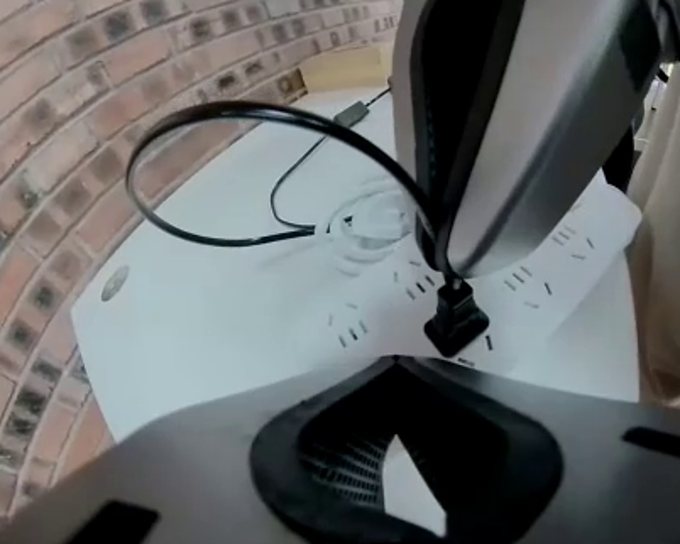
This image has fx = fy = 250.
the black plug at pixel (457, 320) camera range (centimetres) = 9.4
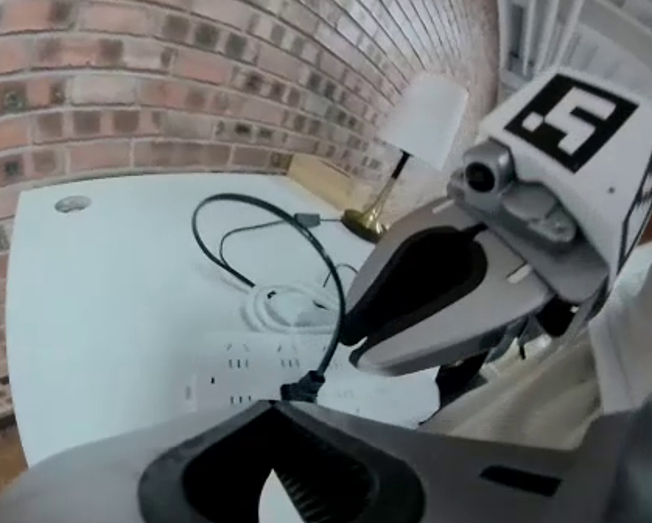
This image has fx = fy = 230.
pixel (461, 291) camera range (centimetres) = 11.3
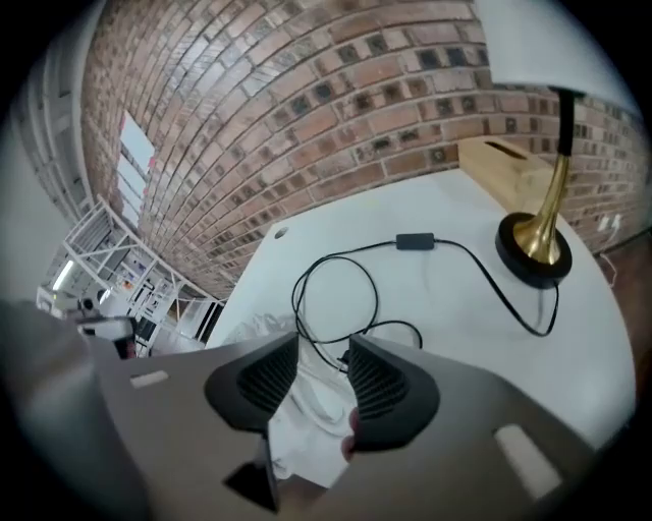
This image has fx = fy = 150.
the small inline switch at pixel (415, 242) camera range (centimetres) = 21.8
